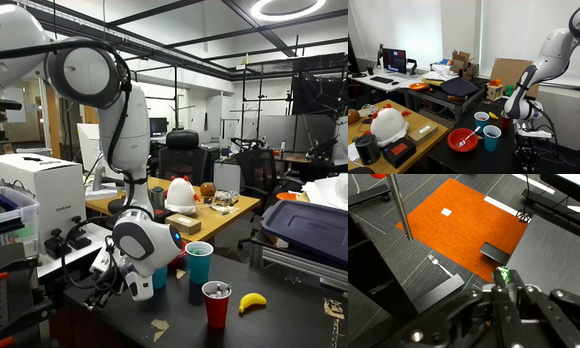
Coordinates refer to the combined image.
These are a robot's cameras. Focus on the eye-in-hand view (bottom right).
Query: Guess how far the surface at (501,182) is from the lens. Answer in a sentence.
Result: I'd say 143.3 centimetres.
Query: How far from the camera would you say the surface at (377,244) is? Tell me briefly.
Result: 107.2 centimetres.
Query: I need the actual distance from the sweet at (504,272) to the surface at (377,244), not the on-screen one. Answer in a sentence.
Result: They're about 106.8 centimetres apart.
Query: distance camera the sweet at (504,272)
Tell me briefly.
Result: About 16.1 centimetres from the camera.
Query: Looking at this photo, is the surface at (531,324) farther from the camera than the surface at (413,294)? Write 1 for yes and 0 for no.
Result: 0
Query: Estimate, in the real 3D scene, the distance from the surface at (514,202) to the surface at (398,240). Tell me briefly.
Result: Estimated: 88.9 centimetres.
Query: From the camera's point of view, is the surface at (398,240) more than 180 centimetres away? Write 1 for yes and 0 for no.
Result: 0
